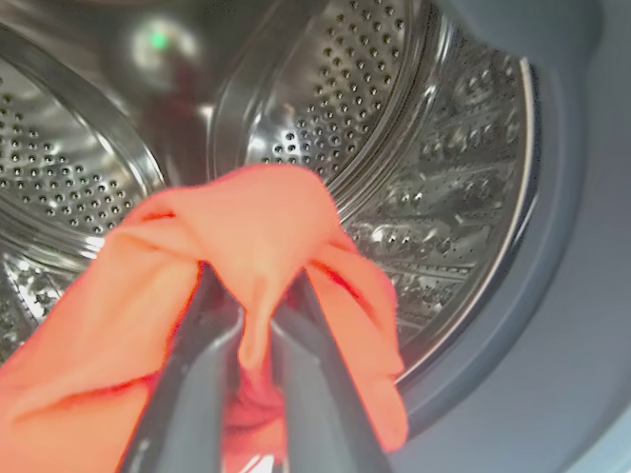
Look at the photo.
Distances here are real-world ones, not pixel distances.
[request] What's the distance between point 607,471 and point 470,395?
[reply] 0.067 m.
[request] In this picture, how far from the camera is point 468,457?
[reply] 0.219 m.
[request] Give me the depth of point 607,471.
[reply] 0.167 m.
